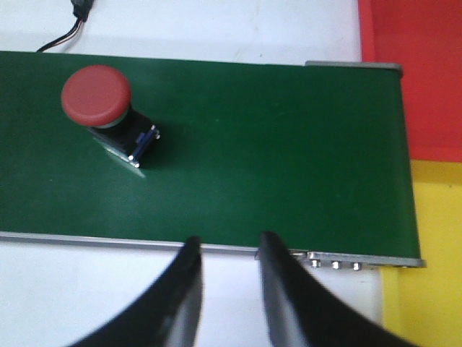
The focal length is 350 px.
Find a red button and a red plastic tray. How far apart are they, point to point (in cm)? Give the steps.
Red button: at (97, 93), depth ≈ 19.1 cm
Red plastic tray: at (416, 34), depth ≈ 37.0 cm
Gap in the image plane ≈ 28.0 cm
Depth gap = 37.0 − 19.1 = 17.9 cm
Total distance = √(gap in the image plane² + depth gap²) = √(28.0² + 17.9²) = 33.2 cm
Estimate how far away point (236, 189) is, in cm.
25.1
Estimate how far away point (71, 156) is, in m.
0.26
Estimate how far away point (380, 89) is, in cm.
27.3
